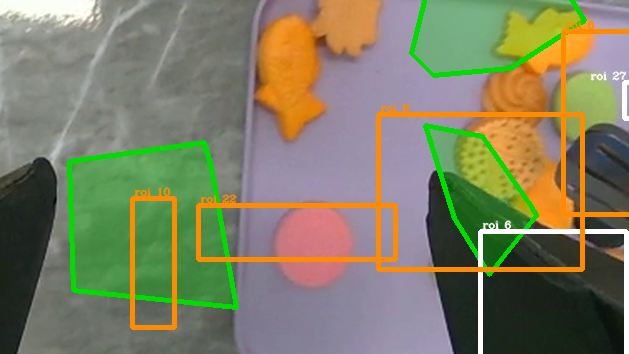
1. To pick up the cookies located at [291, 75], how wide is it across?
About 0.033 m, judging by the image.
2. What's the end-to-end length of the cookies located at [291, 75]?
Maybe 0.063 m.
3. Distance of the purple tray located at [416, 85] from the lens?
The camera is 0.370 m from the purple tray located at [416, 85].
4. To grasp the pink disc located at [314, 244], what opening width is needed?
Something like 0.044 m.
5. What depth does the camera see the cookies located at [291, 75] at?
It's roughly 0.332 m from the lens.
